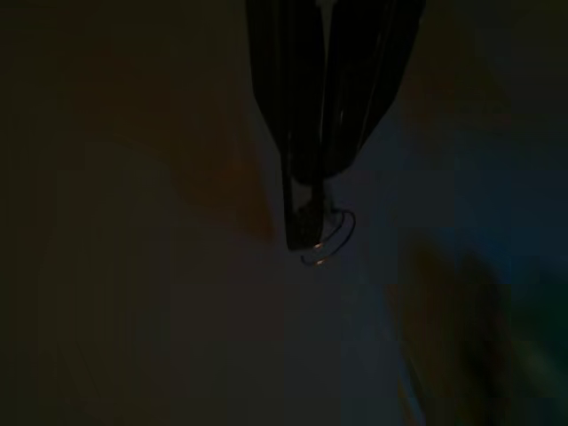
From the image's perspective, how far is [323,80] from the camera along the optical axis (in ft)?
0.22

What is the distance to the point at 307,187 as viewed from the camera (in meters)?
0.09

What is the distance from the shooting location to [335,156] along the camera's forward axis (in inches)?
3.29

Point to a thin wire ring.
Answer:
[330,236]
